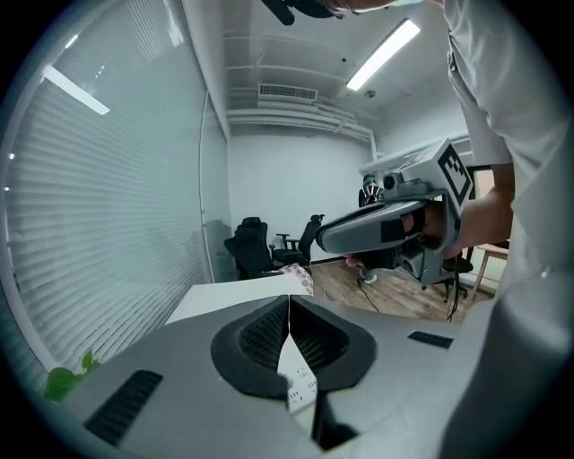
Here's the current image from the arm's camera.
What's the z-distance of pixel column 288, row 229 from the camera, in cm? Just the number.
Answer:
254.3
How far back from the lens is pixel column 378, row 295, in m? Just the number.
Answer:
1.512
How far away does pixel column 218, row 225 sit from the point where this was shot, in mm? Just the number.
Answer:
1441
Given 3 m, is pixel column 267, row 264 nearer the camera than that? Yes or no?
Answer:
Yes
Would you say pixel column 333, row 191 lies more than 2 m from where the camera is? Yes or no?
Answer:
Yes
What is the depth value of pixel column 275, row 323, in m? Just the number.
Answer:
0.083
